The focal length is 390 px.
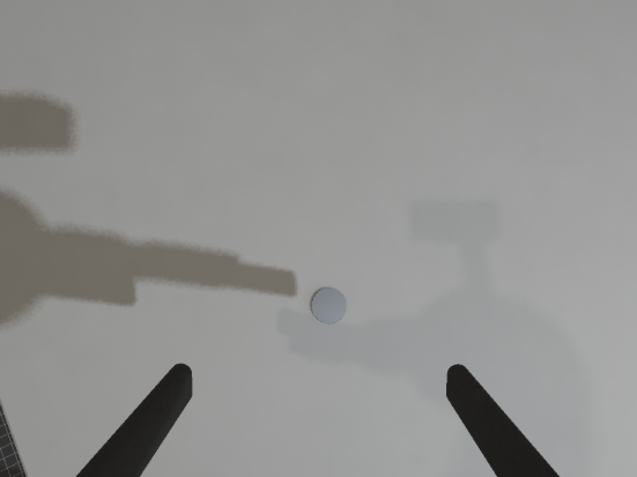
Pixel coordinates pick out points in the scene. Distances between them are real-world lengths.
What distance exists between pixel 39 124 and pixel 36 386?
0.15 meters

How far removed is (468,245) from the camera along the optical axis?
260 millimetres

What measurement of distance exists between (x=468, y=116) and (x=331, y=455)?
0.24 metres

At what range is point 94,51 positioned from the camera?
0.24 m

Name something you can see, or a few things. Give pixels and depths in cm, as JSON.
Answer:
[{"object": "coin", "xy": [328, 305], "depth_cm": 23.6}]

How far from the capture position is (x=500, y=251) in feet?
0.86

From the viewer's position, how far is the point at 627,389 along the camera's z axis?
25.9 centimetres

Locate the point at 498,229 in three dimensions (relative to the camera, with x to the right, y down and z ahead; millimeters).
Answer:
(126, -6, 266)

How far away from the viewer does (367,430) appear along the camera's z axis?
0.749 feet

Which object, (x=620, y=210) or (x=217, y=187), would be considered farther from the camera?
(x=620, y=210)

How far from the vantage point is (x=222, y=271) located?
23.2 cm

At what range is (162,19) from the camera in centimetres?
25.5

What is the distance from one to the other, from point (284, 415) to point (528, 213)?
21.3cm

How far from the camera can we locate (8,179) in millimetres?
222

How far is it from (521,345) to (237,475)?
0.19 m

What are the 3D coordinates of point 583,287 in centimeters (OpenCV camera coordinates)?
(18.7, 3.4, 26.8)
